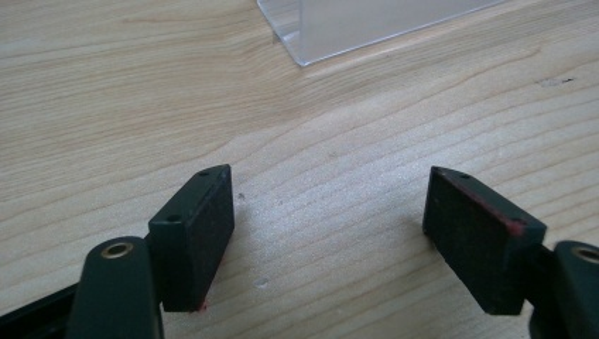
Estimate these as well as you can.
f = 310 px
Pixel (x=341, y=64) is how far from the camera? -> Depth: 145mm.
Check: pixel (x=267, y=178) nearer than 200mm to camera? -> Yes
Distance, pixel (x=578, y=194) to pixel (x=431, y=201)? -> Roughly 70mm in a straight line.
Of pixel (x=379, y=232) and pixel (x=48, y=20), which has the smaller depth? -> Pixel (x=379, y=232) is nearer.
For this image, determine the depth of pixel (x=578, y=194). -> It's roughly 112mm from the lens.
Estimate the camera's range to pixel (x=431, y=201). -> Approximately 87mm.
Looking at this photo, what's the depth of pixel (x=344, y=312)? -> Maybe 93mm.
